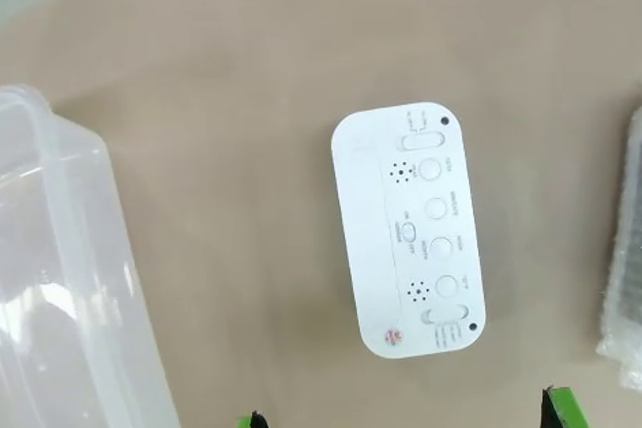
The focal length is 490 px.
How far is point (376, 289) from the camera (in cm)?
26.4
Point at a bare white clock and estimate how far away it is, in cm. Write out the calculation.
Position in the image: (408, 251)
Edges: (391, 106), (427, 354)
Apparent span = sqrt((427 - 391)**2 + (354 - 106)**2) = 251 px
Physical span ~ 13.5 cm
Depth = focal length * physical span / apparent span = 490 * 13.5 / 251 = 26.4 cm
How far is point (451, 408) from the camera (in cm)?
32.3
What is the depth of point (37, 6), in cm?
28.7
